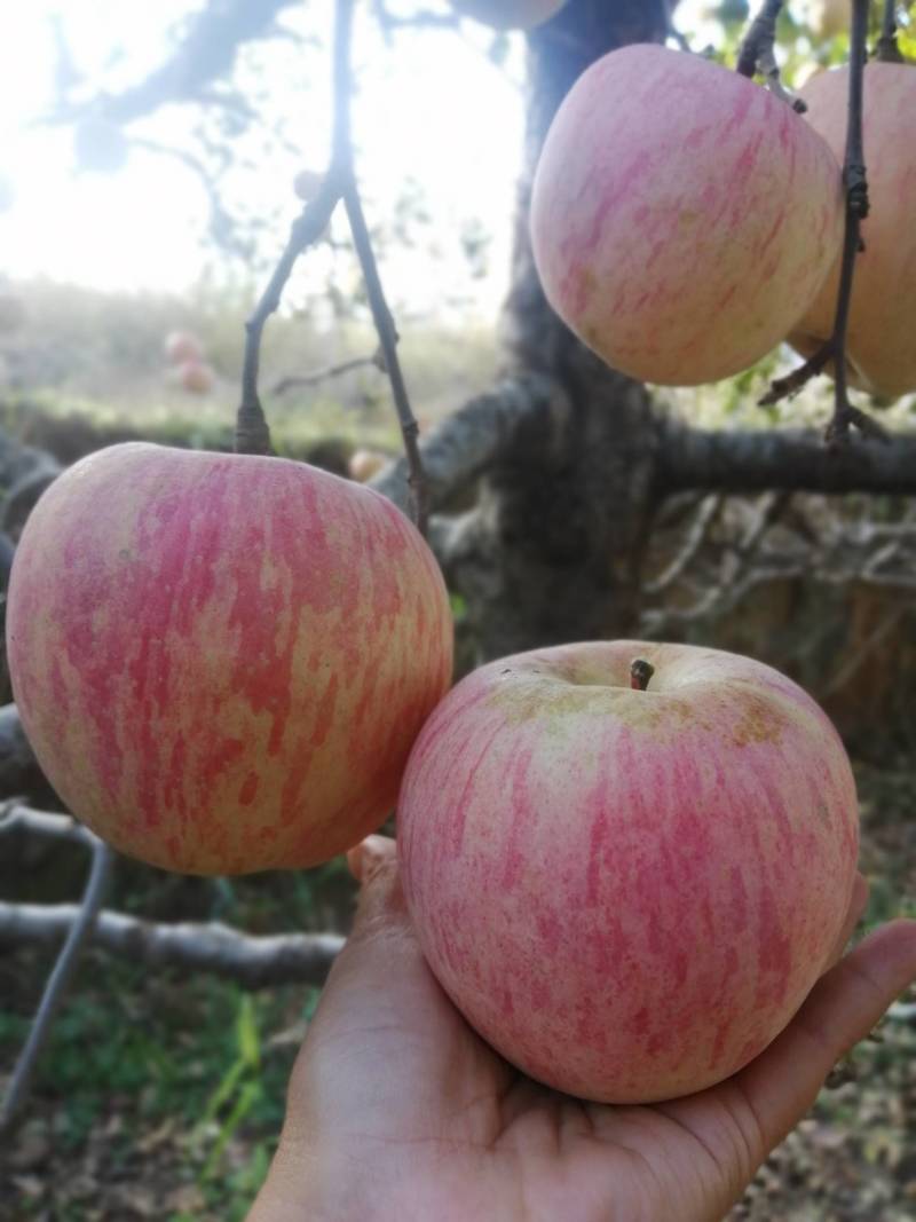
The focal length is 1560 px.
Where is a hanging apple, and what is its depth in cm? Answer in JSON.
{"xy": [680, 217], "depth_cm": 34.2}
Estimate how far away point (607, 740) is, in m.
0.311
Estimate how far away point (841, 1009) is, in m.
0.372
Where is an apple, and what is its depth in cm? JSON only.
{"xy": [629, 861], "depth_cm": 30.4}
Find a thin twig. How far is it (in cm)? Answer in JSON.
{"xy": [389, 354], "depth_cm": 34.0}
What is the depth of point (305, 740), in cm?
31.8
